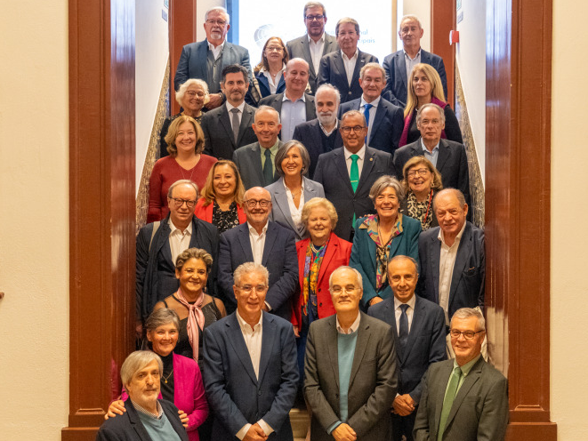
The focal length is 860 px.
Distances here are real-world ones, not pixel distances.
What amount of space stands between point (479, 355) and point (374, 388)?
55cm

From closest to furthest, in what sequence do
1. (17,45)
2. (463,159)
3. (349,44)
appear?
(17,45) < (463,159) < (349,44)

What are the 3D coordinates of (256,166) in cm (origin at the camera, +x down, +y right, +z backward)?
(-35, -24, -561)

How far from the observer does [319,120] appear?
591cm

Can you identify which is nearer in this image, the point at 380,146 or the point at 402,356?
the point at 402,356

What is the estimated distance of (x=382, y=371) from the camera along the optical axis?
4.30 m

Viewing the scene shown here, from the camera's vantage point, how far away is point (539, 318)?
435 cm

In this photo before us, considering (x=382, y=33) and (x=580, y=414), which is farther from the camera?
(x=382, y=33)

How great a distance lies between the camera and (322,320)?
444cm

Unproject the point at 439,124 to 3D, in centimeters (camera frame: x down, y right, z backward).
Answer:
(-62, 95, -558)

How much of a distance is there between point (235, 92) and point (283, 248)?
5.27ft

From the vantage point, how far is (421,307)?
451 centimetres

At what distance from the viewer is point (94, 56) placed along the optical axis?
169 inches

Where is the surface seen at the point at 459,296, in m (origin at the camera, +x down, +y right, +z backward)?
(0.42, 0.91, -4.70)

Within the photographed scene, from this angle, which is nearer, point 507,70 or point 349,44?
point 507,70

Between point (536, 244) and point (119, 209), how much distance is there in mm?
2152

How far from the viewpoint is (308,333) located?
455cm

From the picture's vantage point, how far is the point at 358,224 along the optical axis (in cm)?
498

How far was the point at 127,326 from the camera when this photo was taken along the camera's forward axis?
460 centimetres

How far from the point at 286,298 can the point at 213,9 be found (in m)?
3.09

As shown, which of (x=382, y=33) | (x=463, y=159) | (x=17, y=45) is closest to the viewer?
(x=17, y=45)

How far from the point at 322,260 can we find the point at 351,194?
2.22ft

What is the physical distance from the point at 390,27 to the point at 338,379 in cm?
560
